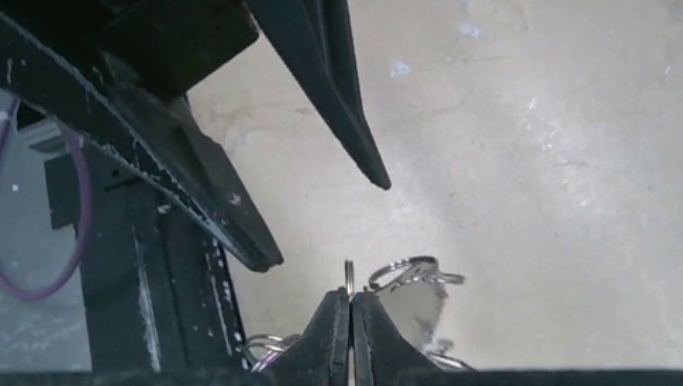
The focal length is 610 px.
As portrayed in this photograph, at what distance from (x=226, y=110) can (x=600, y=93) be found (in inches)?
12.17

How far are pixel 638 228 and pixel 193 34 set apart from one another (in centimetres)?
35.7

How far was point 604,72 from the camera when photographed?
1.571 ft

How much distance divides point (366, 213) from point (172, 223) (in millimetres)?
155

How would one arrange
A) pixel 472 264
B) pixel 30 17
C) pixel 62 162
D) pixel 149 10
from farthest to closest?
1. pixel 62 162
2. pixel 472 264
3. pixel 149 10
4. pixel 30 17

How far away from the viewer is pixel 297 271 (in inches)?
18.23

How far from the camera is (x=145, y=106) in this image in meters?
0.191

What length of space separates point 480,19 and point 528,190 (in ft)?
0.529

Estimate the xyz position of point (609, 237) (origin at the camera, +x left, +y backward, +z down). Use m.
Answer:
(-0.192, -0.433, 0.031)

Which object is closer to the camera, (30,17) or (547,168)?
(30,17)

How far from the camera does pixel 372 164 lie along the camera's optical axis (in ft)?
0.639

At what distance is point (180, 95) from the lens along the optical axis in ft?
0.731

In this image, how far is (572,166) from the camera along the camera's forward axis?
0.455 metres

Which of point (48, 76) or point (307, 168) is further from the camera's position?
point (307, 168)

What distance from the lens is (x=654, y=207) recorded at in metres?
0.435

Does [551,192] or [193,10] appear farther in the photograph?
[551,192]

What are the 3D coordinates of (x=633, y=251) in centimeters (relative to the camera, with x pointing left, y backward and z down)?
(-20.6, -42.7, 4.1)

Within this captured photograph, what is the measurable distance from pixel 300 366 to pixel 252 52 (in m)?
0.483

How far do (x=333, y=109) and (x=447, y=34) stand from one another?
0.365m

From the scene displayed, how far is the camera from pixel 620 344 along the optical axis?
1.334 feet

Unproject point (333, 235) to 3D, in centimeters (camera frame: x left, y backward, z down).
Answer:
(0.6, -46.8, 3.2)

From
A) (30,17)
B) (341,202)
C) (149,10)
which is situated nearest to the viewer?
(30,17)

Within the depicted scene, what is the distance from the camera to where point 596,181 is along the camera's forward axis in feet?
1.472
